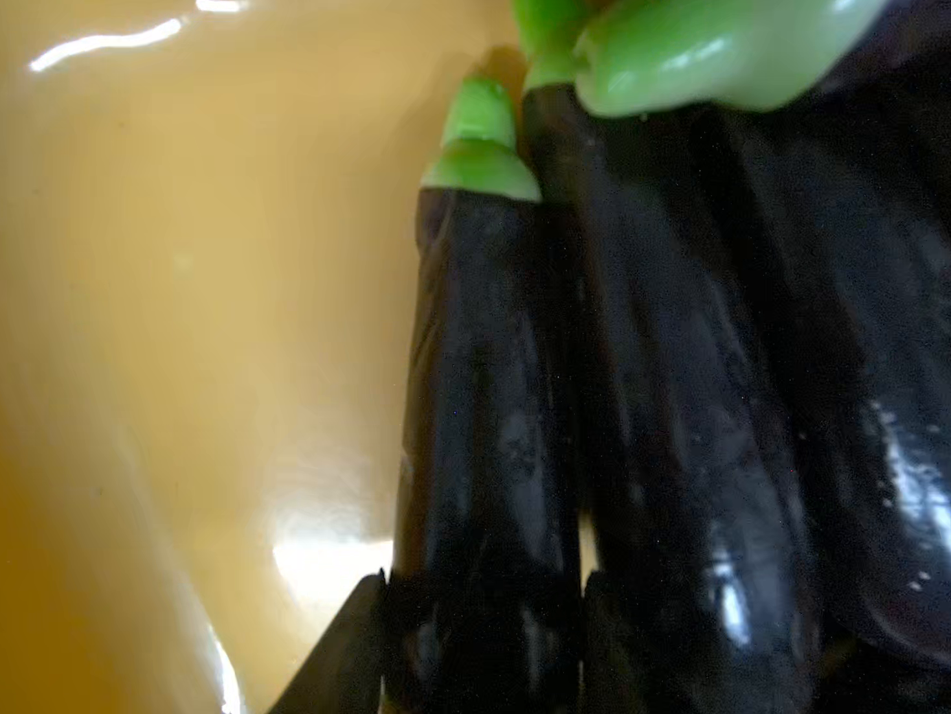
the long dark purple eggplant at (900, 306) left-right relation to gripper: right
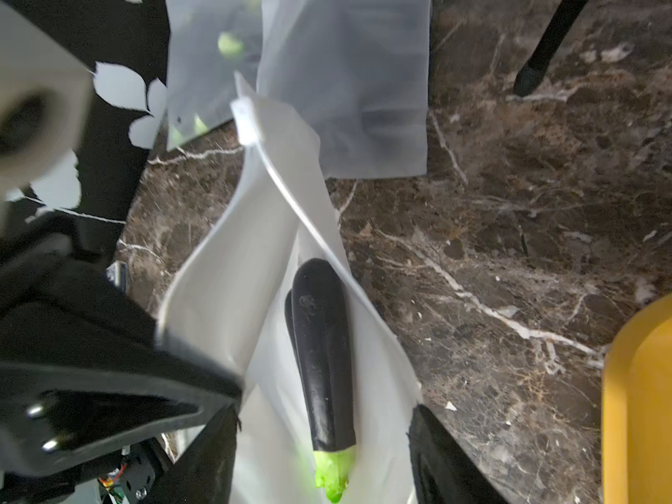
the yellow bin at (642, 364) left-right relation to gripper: right
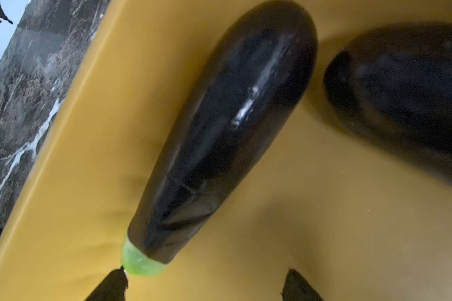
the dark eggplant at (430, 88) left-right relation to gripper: right
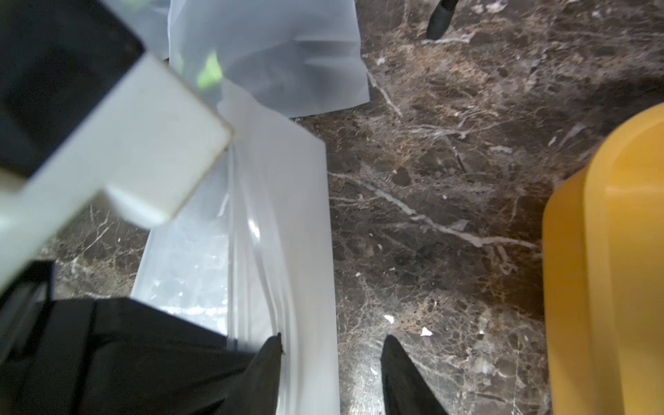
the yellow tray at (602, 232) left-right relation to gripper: right
